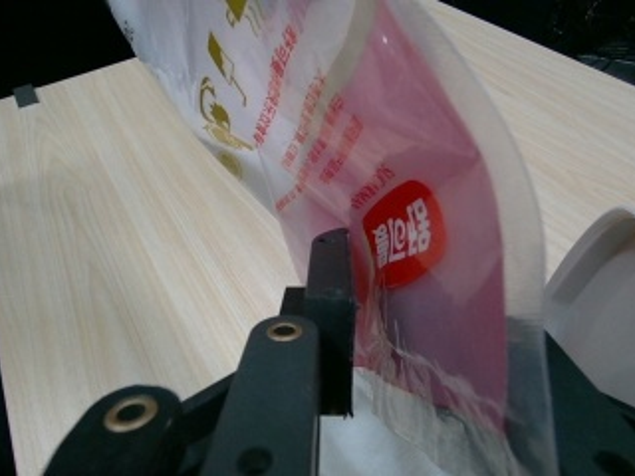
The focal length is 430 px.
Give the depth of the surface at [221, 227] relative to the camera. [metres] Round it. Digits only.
0.34

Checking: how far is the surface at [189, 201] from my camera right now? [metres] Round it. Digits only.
0.36

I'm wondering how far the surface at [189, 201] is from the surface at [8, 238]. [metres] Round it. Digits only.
0.14

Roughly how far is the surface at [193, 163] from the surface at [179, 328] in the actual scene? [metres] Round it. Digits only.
0.17

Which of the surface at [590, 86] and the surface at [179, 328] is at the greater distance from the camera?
surface at [590, 86]

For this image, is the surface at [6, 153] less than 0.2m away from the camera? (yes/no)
No.

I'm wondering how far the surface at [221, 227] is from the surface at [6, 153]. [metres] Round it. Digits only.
0.25

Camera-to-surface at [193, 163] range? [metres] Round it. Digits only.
0.40

